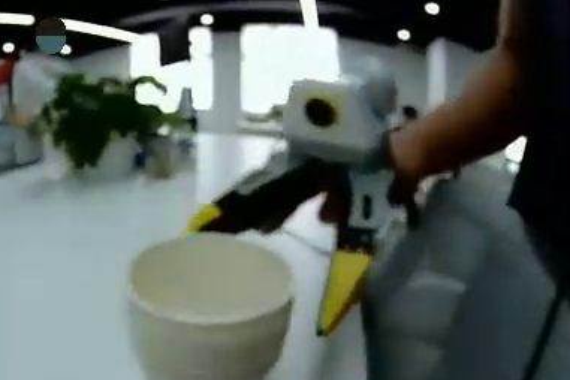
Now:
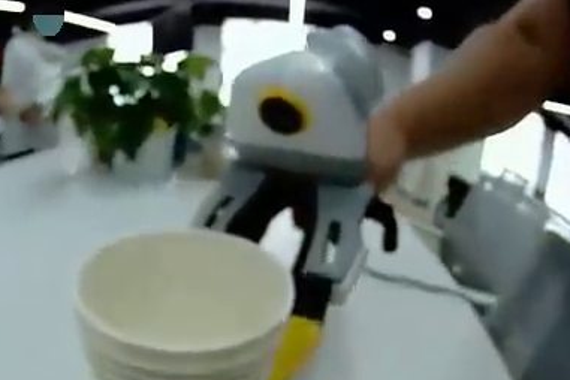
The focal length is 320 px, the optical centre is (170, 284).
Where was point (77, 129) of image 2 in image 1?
[53, 142]
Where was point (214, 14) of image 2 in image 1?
[232, 21]
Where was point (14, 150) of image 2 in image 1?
[25, 159]
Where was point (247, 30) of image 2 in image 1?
[266, 35]
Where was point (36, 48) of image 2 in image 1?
[41, 67]
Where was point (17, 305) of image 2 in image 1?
out of view
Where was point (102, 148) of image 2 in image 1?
[76, 158]
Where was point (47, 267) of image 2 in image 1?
[1, 245]
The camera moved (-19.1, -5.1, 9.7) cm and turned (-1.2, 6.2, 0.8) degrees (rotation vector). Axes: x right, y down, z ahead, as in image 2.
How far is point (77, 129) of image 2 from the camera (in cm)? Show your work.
In image 1: (53, 142)
Lens distortion: too large to triangulate
Estimated depth ≈ 61.3 cm
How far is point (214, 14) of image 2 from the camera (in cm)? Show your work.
In image 1: (232, 21)
Lens distortion: too large to triangulate
Estimated depth ≈ 390.7 cm
